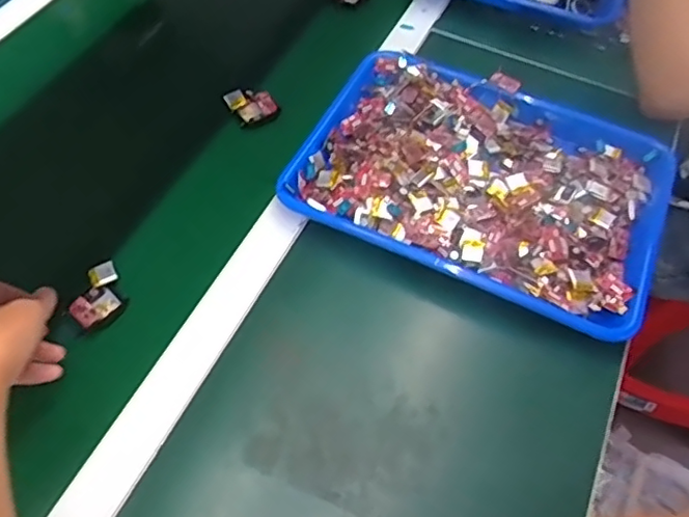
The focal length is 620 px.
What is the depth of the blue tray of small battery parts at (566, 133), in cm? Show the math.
Edge pixels: (322, 114), (656, 256)
Actual span ≈ 34.7 cm
Span in the image = √((656 - 322)² + (256 - 114)²) = 363 px
Distance from the camera = focal length · actual span / span in the image = 620 · 34.7 / 363 = 59.3 cm
